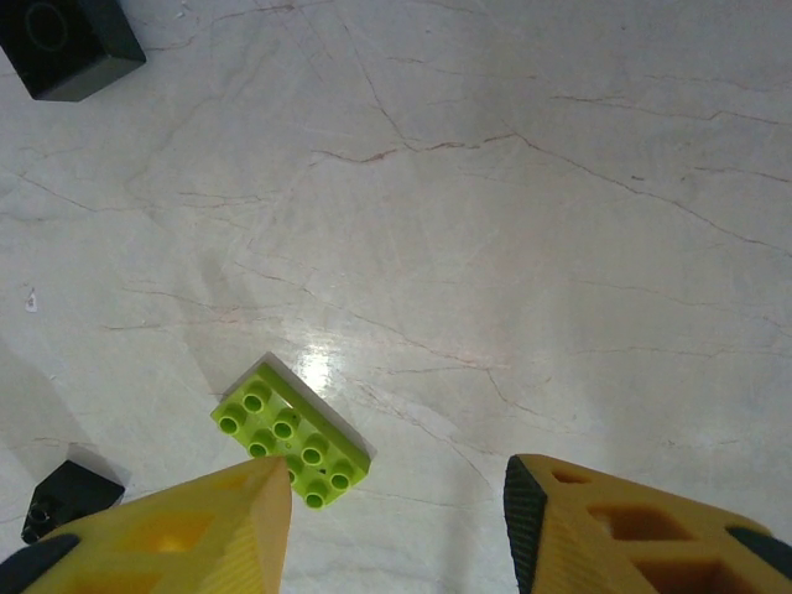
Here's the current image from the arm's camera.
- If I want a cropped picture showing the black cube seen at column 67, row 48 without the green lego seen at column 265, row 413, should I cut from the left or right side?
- right
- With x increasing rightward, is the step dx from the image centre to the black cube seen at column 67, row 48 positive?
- no
